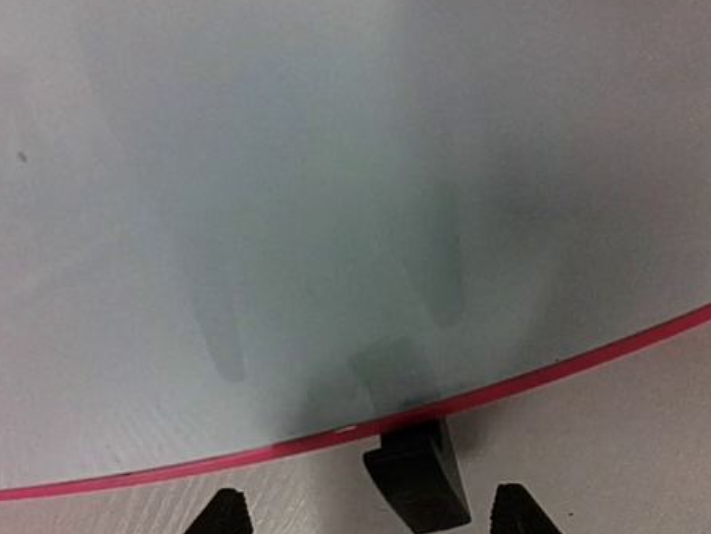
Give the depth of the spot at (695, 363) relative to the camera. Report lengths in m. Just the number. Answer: 0.116
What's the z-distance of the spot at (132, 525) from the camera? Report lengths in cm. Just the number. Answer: 13.6
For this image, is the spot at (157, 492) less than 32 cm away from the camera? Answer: Yes
